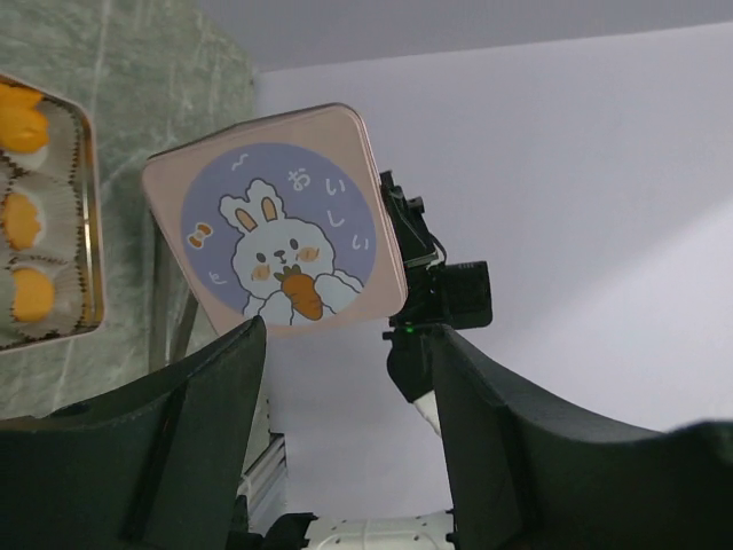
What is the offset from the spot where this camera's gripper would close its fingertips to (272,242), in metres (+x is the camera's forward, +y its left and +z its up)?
(0.195, 0.065, 0.045)

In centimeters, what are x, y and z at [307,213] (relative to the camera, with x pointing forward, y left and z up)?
(33.8, 4.3, 4.8)

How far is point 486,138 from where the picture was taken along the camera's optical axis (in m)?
0.788

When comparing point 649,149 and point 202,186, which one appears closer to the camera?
point 202,186

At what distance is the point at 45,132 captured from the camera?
1.106 ft

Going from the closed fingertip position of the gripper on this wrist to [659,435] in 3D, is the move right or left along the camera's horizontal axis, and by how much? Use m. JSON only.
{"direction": "right", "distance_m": 0.033}

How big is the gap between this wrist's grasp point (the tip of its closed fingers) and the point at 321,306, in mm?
225

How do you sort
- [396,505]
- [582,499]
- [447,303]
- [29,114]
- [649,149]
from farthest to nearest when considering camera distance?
[396,505]
[649,149]
[447,303]
[29,114]
[582,499]

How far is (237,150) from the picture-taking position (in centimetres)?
31.5

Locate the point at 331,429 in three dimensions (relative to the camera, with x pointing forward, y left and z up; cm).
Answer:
(88.6, 6.6, -29.9)

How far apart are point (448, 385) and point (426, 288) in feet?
1.178

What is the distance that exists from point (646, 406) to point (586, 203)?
38.5 cm

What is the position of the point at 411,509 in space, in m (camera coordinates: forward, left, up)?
(0.870, -0.091, -0.452)

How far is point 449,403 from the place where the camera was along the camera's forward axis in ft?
0.395

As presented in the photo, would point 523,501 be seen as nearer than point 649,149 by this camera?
Yes

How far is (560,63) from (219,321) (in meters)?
0.715

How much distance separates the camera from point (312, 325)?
0.378 m

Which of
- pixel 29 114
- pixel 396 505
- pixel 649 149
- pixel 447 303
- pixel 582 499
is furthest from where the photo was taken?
pixel 396 505

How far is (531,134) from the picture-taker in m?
0.774

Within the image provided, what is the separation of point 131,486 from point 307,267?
293 mm

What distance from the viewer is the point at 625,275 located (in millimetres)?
782

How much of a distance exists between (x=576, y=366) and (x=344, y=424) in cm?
45.1

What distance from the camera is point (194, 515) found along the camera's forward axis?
9.1cm

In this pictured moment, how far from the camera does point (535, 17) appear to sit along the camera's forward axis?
68.2 cm

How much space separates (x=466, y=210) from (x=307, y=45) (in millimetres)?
393

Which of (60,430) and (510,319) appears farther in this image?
(510,319)

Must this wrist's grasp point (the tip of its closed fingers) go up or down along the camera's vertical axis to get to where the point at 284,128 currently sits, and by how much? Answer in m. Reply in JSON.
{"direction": "up", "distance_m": 0.122}
